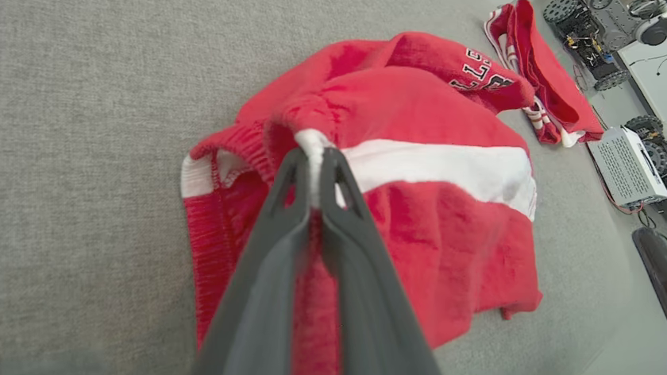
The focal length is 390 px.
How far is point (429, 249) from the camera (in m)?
0.17
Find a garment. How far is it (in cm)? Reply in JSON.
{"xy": [562, 105], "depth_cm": 42.9}
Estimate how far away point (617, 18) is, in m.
2.28
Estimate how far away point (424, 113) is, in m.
0.17
